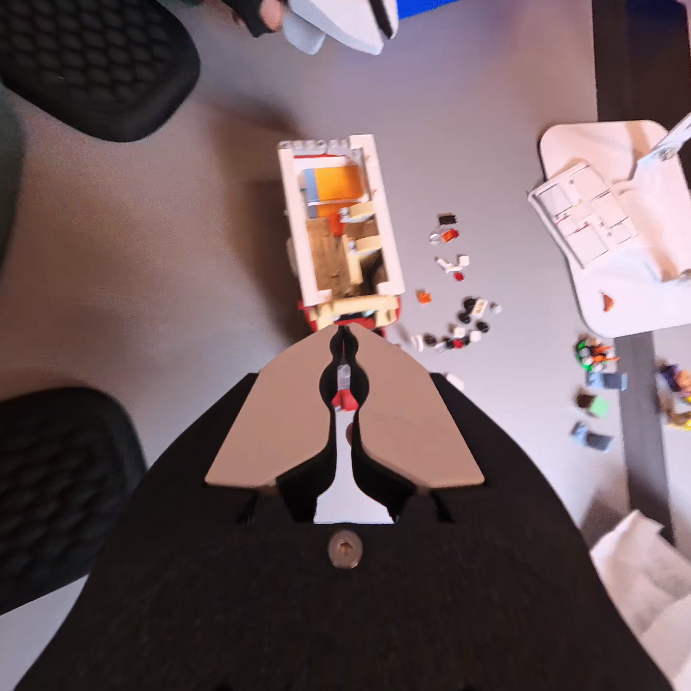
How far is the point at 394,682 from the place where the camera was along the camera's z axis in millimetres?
37

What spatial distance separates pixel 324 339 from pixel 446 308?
0.18 metres

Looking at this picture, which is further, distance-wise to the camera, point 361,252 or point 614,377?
point 614,377

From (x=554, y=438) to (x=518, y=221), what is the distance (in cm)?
21.0

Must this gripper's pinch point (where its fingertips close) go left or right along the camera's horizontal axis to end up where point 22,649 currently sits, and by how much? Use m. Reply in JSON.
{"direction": "left", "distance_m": 0.212}

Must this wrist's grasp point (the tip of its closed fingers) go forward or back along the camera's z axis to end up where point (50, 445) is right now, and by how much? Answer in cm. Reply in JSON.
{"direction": "forward", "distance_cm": 4.6}

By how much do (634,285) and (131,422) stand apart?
473mm

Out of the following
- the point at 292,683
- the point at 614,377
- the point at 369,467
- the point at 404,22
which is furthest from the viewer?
the point at 404,22

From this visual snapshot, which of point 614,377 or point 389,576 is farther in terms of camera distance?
point 614,377

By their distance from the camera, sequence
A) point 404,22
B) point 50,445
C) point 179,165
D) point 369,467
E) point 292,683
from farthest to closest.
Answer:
point 404,22 → point 179,165 → point 50,445 → point 369,467 → point 292,683

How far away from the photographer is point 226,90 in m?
0.26

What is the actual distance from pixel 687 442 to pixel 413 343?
0.970 ft

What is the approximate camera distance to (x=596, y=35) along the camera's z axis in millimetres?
331

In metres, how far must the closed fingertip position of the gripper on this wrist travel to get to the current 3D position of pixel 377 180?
0.12

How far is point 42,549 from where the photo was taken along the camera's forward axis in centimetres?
18.2

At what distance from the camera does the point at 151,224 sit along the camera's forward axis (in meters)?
0.23

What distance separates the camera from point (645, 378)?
288 mm

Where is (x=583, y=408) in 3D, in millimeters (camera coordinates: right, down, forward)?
(224, 59, 273)

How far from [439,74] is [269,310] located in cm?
29.6

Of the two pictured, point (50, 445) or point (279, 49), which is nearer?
point (50, 445)

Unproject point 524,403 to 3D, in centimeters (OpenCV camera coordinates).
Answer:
(16.4, 5.4, 26.5)

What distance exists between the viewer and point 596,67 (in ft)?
1.07

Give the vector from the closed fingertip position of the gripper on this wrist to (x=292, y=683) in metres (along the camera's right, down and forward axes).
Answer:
(-0.006, 0.051, -0.107)

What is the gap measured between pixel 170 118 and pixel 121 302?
0.536 ft

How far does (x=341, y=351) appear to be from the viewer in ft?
0.39

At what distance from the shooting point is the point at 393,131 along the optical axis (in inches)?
10.96

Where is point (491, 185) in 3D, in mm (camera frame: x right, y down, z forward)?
(145, -159, 288)
